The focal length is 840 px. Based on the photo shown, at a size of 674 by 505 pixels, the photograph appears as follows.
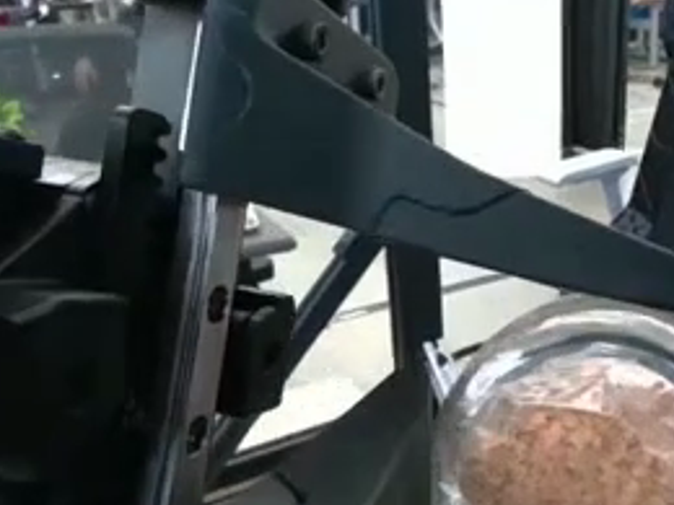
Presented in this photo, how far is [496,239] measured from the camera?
109 millimetres

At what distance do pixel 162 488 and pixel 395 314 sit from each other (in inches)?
22.76

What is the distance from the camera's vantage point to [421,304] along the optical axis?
0.71 metres

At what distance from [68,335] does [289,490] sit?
0.185ft

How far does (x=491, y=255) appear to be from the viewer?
10.9 centimetres

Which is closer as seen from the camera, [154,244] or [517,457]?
[517,457]

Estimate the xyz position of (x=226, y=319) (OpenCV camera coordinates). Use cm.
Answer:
(-1.7, 1.1, 14.0)

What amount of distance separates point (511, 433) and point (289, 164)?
0.05m

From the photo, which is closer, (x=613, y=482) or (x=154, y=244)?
(x=613, y=482)

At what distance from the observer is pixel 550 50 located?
4087 mm

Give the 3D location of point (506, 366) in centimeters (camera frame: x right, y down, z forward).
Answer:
(1.9, 1.3, 9.2)

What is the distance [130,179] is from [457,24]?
4137mm

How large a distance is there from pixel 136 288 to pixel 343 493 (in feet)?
0.22

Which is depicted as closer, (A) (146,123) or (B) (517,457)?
(B) (517,457)

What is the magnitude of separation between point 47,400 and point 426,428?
0.05m

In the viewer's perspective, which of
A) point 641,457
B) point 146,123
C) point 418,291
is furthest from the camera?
point 418,291

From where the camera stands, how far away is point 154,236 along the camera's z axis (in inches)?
5.16

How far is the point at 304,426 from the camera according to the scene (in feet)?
2.57

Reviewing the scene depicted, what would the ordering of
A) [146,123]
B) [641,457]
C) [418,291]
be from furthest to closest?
1. [418,291]
2. [146,123]
3. [641,457]

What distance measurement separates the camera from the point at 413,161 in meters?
0.11

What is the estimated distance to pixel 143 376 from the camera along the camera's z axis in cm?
13.3

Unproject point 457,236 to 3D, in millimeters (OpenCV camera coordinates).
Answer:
(16, -2, 109)

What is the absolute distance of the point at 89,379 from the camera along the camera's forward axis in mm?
123
